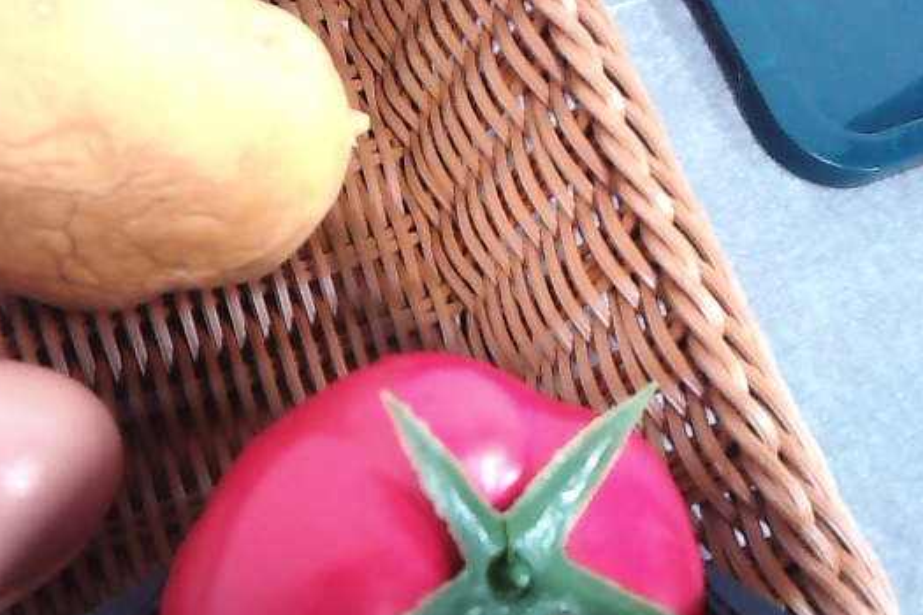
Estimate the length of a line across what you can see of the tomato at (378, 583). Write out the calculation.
Actual size ≈ 6.9 cm
Edge pixels: (169, 583), (704, 583)
Apparent size = 704 − 169 = 535 px
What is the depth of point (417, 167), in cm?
18.7
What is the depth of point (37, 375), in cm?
13.7
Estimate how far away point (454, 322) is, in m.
0.18
